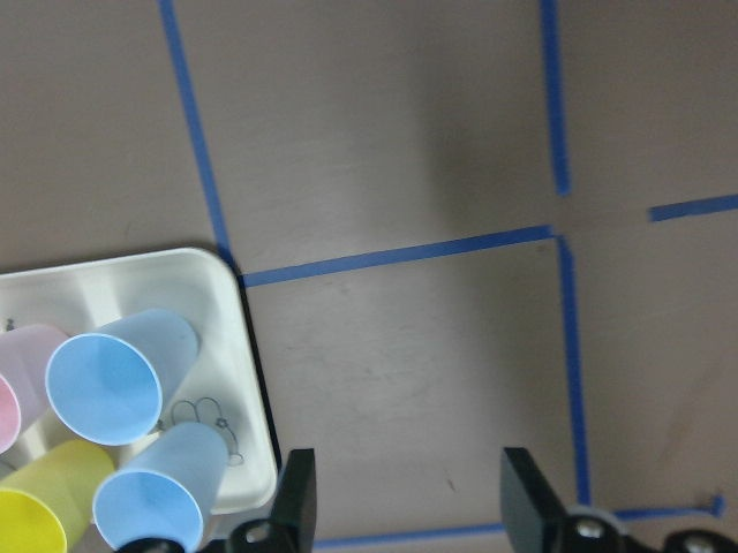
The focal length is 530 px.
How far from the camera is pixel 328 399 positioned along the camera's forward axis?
0.42 metres

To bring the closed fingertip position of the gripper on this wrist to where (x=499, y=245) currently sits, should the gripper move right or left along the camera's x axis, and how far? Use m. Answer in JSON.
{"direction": "right", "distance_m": 0.078}

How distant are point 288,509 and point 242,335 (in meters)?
0.30

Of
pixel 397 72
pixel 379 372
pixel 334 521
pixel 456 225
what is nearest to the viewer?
pixel 397 72

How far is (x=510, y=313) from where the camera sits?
392 mm

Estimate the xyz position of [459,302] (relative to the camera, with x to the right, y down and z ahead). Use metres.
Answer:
(0.063, 0.020, 0.393)

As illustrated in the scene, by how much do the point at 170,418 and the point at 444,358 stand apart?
23.0 centimetres

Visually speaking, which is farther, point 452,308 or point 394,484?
point 394,484

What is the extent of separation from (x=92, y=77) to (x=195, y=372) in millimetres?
230

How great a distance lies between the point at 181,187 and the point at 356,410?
21.7cm

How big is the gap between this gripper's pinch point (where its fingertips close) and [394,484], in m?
0.30

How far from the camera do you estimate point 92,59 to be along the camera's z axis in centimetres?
37.1

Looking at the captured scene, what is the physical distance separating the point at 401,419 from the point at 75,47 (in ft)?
1.18

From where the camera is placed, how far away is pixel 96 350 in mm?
361

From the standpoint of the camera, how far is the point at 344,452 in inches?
17.12

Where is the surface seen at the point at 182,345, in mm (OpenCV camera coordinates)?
(-136, 49, 378)

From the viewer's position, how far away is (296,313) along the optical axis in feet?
1.34

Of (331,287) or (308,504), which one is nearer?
(308,504)

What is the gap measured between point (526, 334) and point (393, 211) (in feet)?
0.44

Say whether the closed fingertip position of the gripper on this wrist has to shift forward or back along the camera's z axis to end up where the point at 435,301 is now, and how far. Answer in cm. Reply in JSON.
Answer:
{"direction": "forward", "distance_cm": 23.4}

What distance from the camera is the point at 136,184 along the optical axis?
1.285 ft

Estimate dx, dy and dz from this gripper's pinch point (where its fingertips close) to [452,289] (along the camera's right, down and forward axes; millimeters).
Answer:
(46, -48, 231)

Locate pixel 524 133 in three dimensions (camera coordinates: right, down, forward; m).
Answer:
(0.101, -0.096, 0.359)

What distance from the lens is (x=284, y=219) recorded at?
0.39 m

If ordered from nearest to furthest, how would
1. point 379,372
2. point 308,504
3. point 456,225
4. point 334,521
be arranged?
point 308,504
point 456,225
point 379,372
point 334,521

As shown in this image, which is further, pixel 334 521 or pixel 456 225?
pixel 334 521

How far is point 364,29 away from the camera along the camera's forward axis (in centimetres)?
35.0
